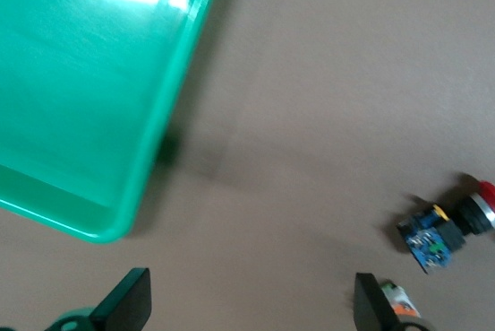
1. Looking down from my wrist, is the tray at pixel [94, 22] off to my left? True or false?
true
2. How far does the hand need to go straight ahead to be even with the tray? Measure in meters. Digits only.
0.097
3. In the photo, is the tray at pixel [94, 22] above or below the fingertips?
above
